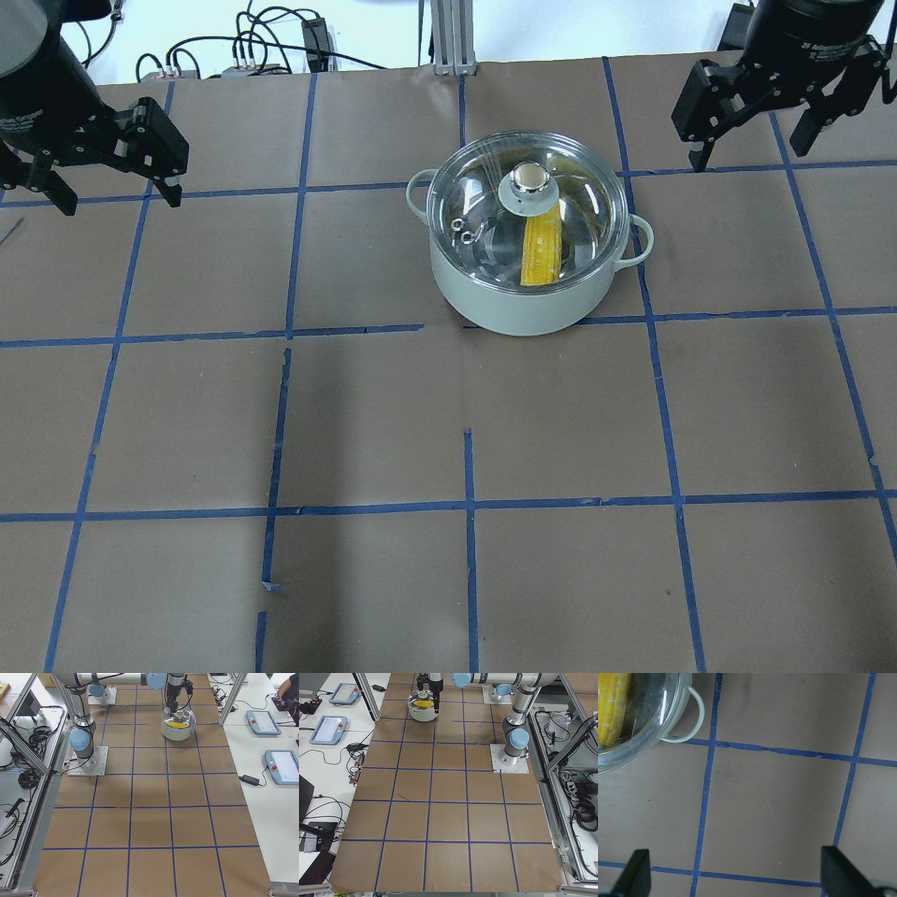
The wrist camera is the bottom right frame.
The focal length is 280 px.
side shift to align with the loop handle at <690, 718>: Left: 4.8cm
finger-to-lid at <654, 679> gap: 29.0cm
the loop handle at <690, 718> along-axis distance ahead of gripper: 29.2cm
